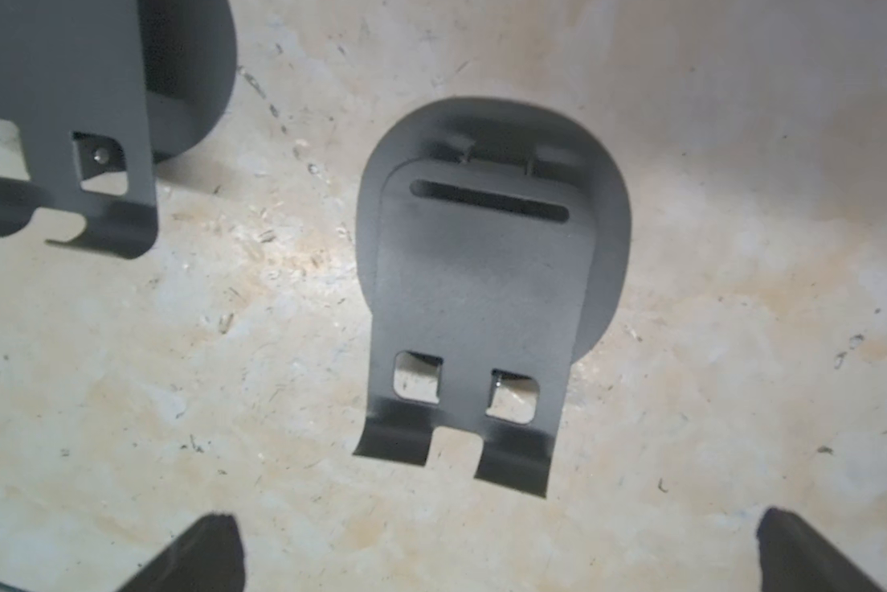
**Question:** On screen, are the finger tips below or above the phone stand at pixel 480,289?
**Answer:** below

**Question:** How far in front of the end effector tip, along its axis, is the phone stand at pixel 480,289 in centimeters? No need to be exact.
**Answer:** 6 cm

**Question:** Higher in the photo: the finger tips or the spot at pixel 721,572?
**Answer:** the finger tips

